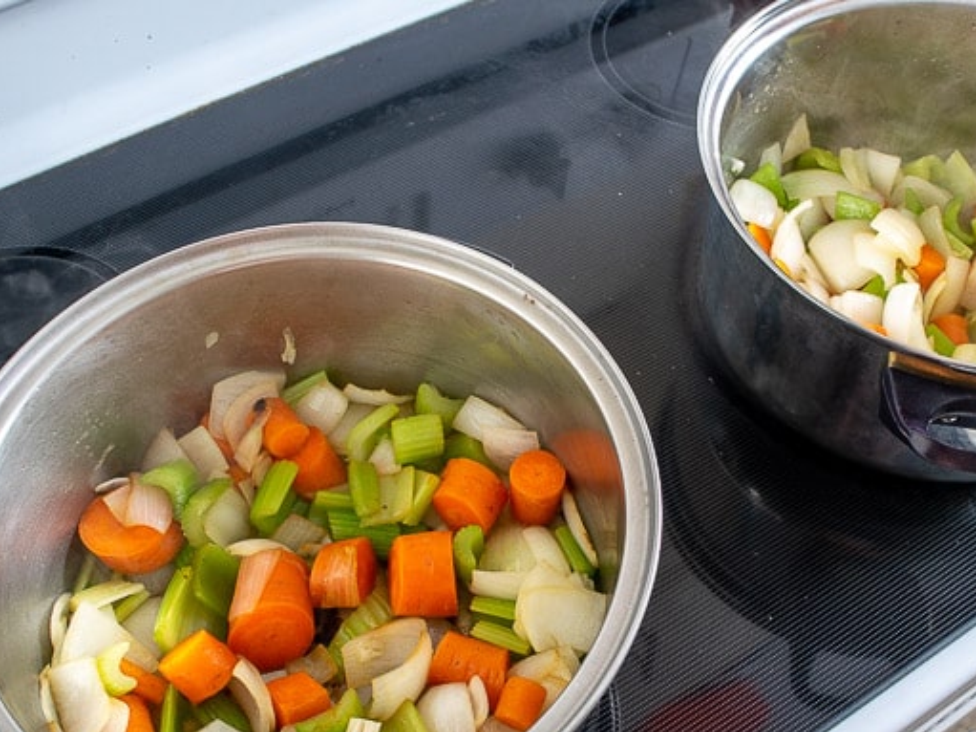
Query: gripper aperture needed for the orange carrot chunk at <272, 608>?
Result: The orange carrot chunk at <272, 608>: about 0.031 m.
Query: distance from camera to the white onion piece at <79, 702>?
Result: Its depth is about 0.602 m.
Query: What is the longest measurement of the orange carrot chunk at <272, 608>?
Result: I'd guess 0.046 m.
